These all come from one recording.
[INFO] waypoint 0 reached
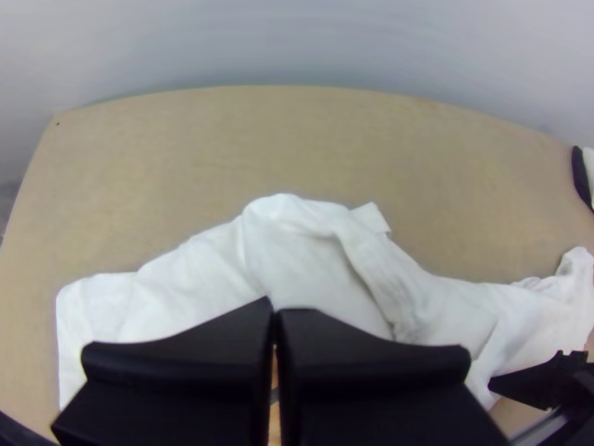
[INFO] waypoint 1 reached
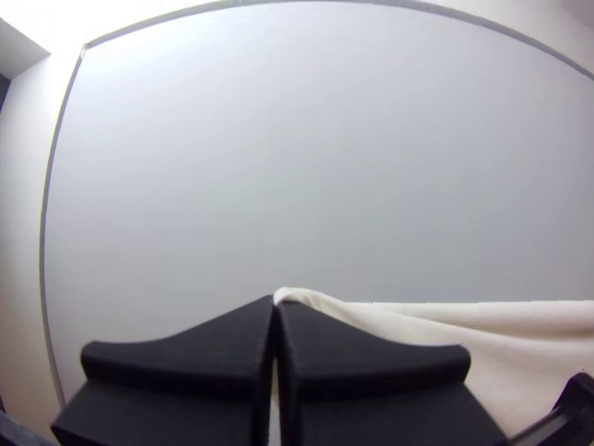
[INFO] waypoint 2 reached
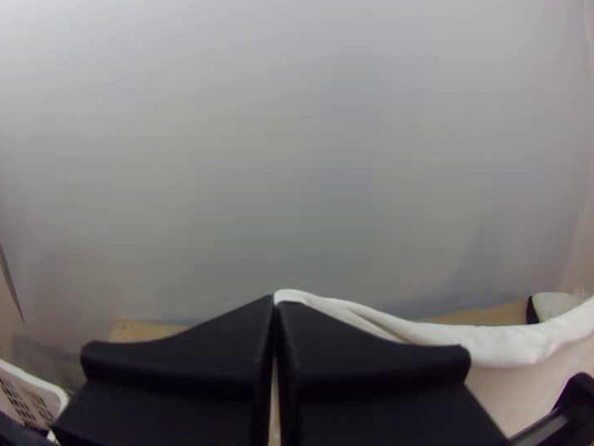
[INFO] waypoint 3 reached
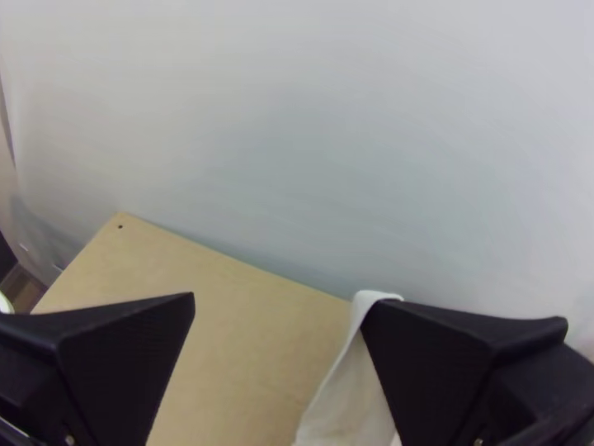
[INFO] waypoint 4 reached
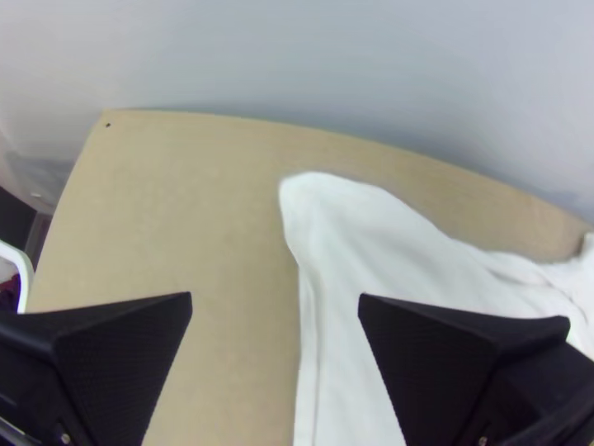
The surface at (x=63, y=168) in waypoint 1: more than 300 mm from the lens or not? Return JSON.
{"result": true}

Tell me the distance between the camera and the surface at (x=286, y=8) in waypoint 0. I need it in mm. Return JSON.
{"result_mm": 279}

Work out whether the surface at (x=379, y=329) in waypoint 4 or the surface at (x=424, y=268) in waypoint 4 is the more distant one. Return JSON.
{"result": "surface at (x=424, y=268) in waypoint 4"}

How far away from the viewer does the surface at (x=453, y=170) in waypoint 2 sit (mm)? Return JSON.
{"result_mm": 519}

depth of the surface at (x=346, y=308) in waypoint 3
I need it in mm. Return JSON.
{"result_mm": 346}

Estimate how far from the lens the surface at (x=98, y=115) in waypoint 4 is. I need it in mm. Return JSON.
{"result_mm": 311}

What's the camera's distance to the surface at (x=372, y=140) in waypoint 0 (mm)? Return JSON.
{"result_mm": 327}

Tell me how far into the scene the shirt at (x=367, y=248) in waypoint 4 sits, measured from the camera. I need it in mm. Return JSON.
{"result_mm": 263}

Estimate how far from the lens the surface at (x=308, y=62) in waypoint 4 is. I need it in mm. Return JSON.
{"result_mm": 246}

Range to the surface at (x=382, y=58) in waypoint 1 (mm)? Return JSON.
{"result_mm": 549}

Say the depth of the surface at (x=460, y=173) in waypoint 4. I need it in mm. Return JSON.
{"result_mm": 308}

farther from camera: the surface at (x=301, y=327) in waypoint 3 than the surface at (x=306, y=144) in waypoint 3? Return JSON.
{"result": true}

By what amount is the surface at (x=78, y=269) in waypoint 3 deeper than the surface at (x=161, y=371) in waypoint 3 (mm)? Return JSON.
{"result_mm": 207}

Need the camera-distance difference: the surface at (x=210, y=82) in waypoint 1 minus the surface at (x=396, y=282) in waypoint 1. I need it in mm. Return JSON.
{"result_mm": 92}

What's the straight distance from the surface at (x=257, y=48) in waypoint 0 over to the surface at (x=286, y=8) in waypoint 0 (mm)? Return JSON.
{"result_mm": 69}

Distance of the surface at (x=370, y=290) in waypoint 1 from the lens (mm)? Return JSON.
{"result_mm": 479}

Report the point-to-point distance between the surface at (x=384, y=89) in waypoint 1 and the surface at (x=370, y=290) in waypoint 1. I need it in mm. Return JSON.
{"result_mm": 406}

